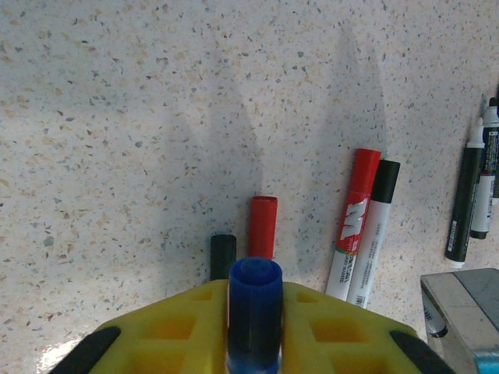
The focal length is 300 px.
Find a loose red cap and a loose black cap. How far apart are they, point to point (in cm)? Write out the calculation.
Loose red cap: at (263, 226), depth ~ 17.9 cm
Loose black cap: at (222, 253), depth ~ 17.3 cm
Gap across the image ~ 2.8 cm
Depth gap = 17.9 - 17.3 = 0.6 cm
Distance = sqrt(gap across the image**2 + depth gap**2) = sqrt(2.8**2 + 0.6**2) = 2.9 cm
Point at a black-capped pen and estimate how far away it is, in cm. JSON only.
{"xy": [374, 226], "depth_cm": 22.3}
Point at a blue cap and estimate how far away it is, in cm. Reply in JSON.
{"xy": [255, 284], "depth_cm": 8.1}
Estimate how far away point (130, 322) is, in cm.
6.5
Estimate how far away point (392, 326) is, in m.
0.06
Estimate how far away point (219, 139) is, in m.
0.17
